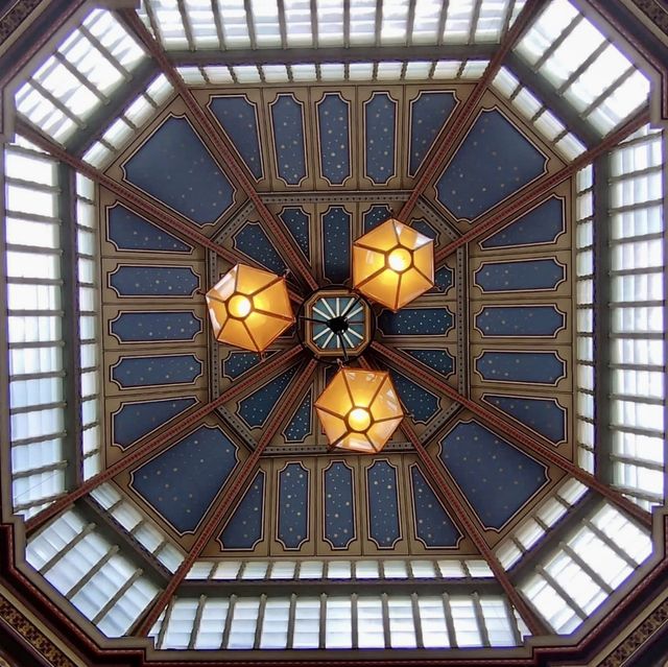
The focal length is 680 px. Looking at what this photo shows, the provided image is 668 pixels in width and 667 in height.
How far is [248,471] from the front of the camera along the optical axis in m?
14.3

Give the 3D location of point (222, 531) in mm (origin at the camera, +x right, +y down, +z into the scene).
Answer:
(-2358, 4207, 14398)

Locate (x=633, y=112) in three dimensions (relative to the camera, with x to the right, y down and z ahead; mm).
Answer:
(5128, -3795, 11641)

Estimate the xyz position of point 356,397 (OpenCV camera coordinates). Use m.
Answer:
(0.32, 0.92, 9.83)

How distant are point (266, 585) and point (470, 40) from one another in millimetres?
10864

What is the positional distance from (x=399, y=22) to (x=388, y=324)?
5.94m

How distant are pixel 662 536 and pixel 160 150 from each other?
37.7ft

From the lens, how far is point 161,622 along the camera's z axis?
12445 mm

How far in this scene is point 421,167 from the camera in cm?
1372

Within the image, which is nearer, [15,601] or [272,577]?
[15,601]

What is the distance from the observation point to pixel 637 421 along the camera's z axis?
12.6 meters

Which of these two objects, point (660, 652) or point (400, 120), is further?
point (400, 120)

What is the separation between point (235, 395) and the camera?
14.5 m

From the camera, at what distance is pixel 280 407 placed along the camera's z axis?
1459 centimetres

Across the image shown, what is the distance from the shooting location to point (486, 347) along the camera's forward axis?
1445 centimetres

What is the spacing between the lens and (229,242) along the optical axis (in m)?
14.3

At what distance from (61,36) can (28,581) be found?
864cm

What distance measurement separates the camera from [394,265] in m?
9.81

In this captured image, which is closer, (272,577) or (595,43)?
(595,43)

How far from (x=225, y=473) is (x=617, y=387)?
8.17 metres

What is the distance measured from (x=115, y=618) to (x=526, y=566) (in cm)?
771
